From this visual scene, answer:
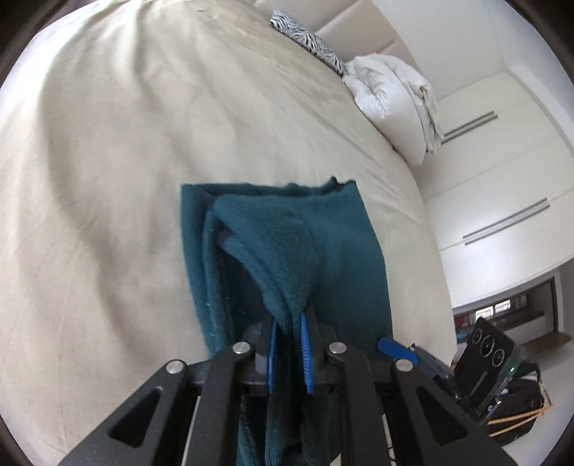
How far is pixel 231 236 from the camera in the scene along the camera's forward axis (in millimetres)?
136

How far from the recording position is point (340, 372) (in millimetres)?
70

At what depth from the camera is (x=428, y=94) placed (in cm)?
74.7

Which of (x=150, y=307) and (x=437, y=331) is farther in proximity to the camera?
(x=437, y=331)

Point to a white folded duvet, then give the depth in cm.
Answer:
[395,104], 79.3 cm

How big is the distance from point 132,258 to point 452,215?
2125 mm

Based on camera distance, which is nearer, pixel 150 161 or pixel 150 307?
pixel 150 307

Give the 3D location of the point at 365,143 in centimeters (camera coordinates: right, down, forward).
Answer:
(26.6, -36.5, 65.4)

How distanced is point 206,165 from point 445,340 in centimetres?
93.7

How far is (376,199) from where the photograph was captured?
1.633ft

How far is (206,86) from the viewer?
22.7 centimetres

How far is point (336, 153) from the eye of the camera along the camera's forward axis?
0.429 meters

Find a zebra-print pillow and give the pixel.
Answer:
(309, 47)

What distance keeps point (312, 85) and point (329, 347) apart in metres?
0.755

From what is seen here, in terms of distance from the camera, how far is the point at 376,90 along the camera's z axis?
2.700 ft

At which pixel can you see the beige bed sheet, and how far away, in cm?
[108, 179], 12.0 cm

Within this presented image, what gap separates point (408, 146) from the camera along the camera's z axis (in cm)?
103.7

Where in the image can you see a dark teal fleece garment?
(344,251)

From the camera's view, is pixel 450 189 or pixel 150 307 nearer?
pixel 150 307

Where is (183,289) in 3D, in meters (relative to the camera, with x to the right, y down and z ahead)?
(-0.071, 0.026, 0.141)

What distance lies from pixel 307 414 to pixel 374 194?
1.655 feet
